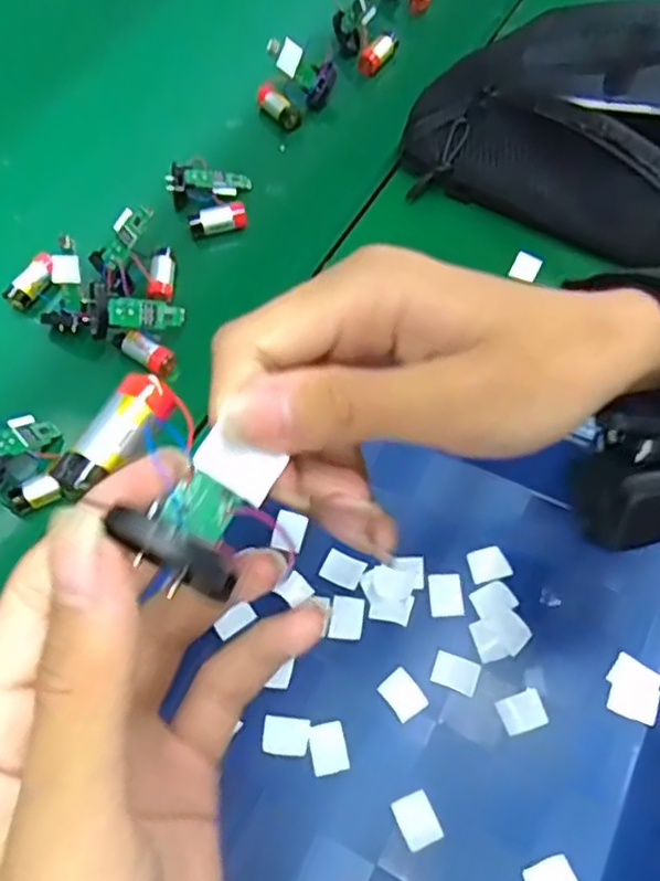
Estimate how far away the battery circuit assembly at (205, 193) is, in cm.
46.8
